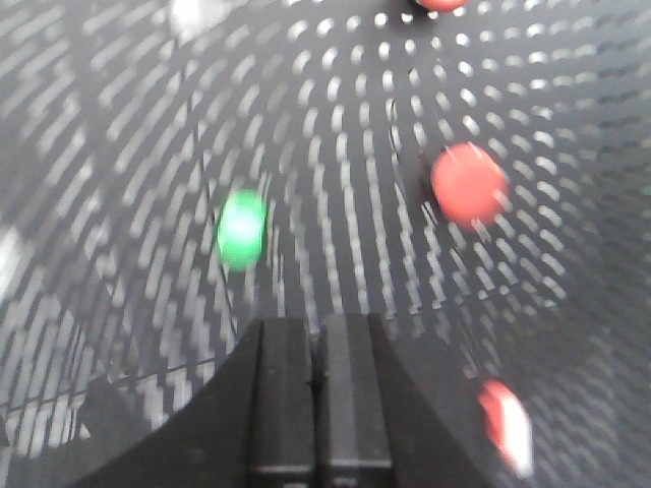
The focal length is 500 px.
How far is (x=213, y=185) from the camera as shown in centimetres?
25.8

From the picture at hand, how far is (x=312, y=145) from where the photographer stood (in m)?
0.261

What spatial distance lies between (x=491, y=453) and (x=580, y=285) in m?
0.118

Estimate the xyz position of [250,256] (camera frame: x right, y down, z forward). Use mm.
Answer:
(-34, 18, 264)

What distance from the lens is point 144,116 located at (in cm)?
24.6

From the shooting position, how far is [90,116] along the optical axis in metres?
0.242

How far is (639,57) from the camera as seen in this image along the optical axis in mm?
286

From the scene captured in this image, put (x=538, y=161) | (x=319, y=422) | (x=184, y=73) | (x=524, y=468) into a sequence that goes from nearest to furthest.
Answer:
(x=319, y=422)
(x=184, y=73)
(x=538, y=161)
(x=524, y=468)

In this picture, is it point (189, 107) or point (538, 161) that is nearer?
point (189, 107)

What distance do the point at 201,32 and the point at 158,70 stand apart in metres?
0.028

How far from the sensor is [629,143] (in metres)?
0.294

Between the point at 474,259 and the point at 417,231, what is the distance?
39 millimetres

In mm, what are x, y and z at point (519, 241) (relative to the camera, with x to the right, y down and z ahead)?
(118, 11, 292)

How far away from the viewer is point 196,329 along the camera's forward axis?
26.6cm

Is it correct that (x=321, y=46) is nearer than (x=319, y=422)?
No

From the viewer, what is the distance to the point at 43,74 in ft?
0.782

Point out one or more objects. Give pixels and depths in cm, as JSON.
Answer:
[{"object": "red button", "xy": [468, 183], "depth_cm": 26.0}]

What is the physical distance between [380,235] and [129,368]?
15.0 cm
